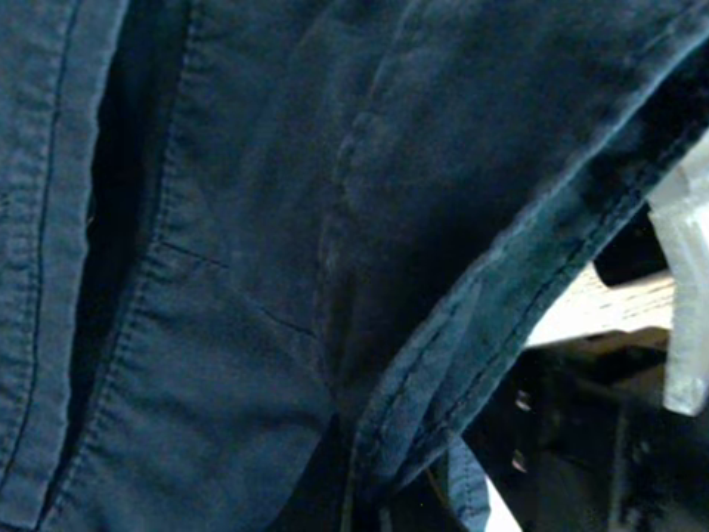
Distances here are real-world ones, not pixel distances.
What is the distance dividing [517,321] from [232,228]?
0.320ft

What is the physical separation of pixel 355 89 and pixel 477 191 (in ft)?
0.21

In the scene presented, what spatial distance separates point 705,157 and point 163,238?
0.15m

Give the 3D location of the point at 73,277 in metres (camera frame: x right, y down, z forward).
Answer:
(-0.086, 0.003, 0.150)

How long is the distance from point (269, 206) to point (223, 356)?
5.2 cm

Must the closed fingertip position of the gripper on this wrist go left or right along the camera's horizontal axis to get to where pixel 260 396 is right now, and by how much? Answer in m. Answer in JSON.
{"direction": "left", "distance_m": 0.034}

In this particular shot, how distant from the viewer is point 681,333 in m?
0.12

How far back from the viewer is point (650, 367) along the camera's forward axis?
0.421 feet

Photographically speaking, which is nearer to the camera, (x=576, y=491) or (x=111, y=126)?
(x=576, y=491)

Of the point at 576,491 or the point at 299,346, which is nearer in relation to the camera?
the point at 576,491

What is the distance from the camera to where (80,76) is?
0.469ft

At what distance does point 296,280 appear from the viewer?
15.5 centimetres

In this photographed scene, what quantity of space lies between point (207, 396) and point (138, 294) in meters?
0.04

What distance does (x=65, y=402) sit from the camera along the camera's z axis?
0.15 m

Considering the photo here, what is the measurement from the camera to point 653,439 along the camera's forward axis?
120 mm

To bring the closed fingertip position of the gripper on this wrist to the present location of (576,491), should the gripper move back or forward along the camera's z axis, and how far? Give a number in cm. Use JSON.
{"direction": "forward", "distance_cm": 3.2}

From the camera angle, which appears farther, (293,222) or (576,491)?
(293,222)

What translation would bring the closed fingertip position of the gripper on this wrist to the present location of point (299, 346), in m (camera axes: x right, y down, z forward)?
(-0.021, -0.007, 0.066)

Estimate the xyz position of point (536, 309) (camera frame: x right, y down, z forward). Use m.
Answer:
(0.035, 0.008, 0.091)

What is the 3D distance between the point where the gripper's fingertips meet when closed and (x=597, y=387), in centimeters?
6.8

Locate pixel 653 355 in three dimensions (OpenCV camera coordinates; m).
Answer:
(0.086, 0.026, 0.133)

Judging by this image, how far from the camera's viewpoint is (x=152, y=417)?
158 mm

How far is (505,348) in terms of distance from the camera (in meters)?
0.09

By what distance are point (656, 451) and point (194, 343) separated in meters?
0.14

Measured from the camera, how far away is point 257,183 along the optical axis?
0.502 feet
